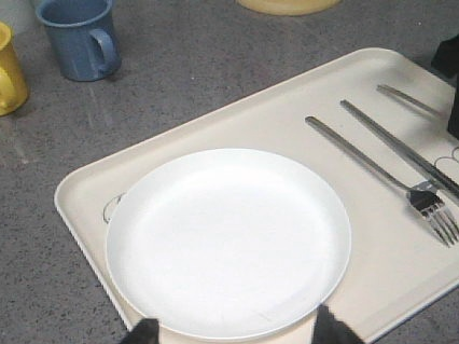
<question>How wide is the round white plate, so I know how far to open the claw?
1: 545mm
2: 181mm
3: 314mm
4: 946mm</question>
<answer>2</answer>
